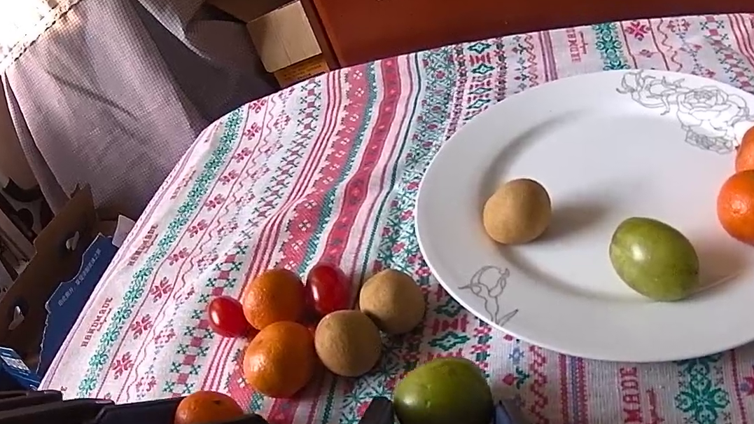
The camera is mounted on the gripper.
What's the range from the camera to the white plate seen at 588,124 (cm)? The depth is 27.7 centimetres.
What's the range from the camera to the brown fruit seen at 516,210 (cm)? The depth is 21.4 centimetres.
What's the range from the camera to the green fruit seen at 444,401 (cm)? The depth is 14.2 centimetres.
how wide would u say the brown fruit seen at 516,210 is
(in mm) Looks like 31 millimetres.
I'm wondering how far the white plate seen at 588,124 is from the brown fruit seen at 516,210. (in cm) That's roughly 10.2 centimetres.
